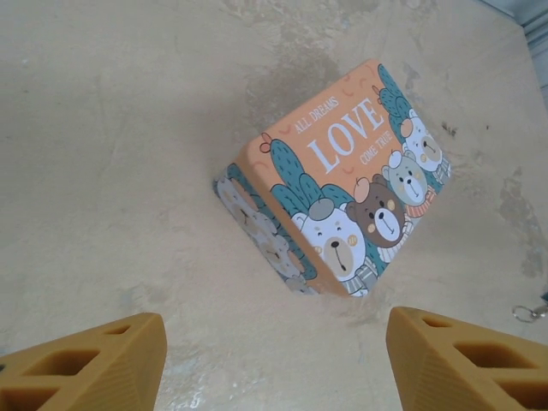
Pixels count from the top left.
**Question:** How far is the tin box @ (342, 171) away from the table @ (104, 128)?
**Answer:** 17.6 cm

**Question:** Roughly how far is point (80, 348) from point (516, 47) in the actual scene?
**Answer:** 81.6 cm

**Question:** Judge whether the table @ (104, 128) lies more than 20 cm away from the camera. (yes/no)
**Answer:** yes

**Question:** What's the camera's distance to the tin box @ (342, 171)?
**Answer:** 24.1 cm

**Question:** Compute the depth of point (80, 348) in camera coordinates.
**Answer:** 7.1 cm

